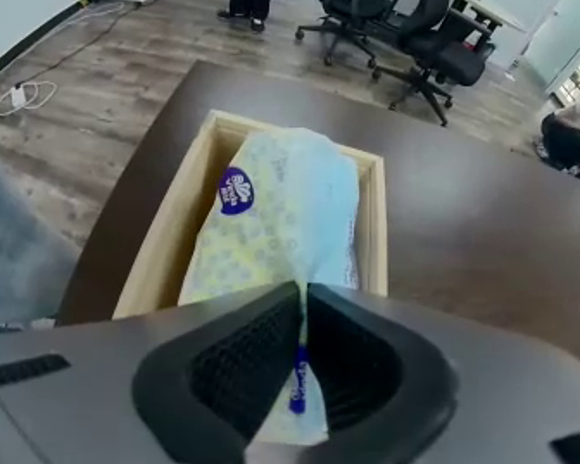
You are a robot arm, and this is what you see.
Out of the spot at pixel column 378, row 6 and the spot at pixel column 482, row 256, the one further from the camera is the spot at pixel column 378, row 6.
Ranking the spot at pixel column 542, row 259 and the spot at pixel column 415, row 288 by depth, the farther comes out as the spot at pixel column 542, row 259.
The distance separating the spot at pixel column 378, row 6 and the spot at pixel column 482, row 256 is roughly 69.0 inches.
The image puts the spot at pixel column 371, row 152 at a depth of 11.0 inches.
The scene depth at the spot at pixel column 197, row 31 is 58.8 inches.
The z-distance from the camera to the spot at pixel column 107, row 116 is 43.5 inches.
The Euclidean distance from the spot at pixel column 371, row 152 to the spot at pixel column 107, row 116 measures 55.2 inches.
